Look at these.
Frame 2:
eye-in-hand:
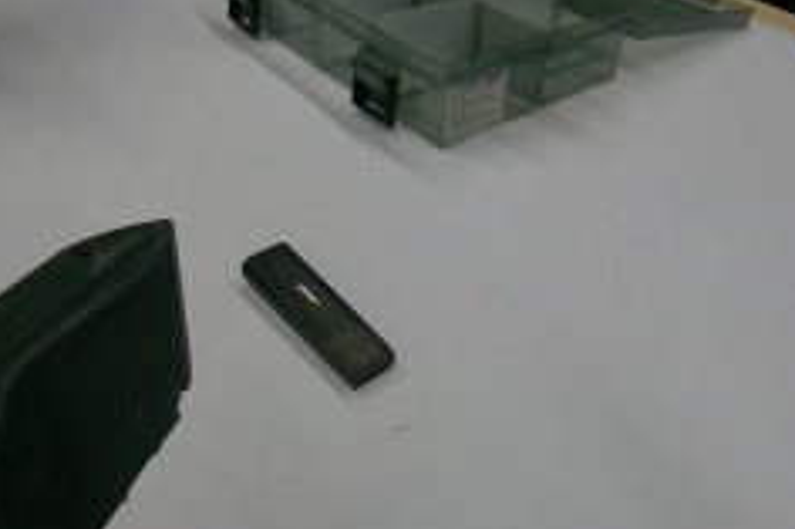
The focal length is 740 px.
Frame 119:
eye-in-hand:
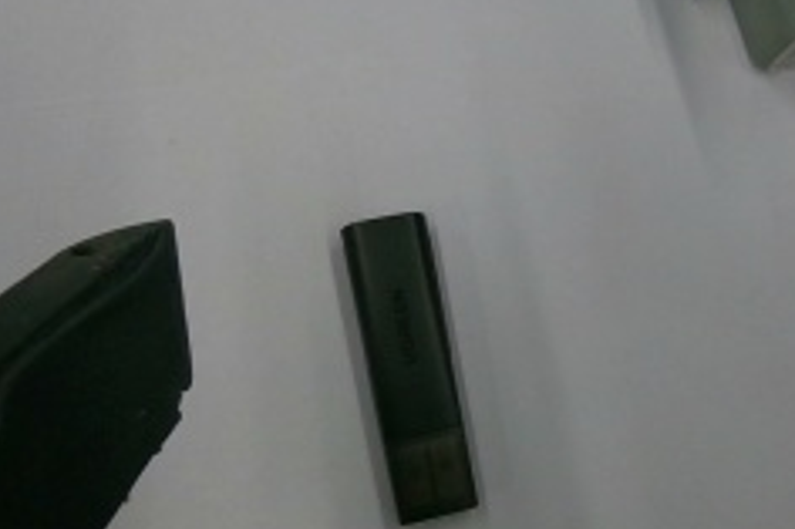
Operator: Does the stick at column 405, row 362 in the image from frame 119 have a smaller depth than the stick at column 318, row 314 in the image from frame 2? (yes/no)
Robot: yes
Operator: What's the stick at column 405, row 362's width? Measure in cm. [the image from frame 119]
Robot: about 1.6 centimetres
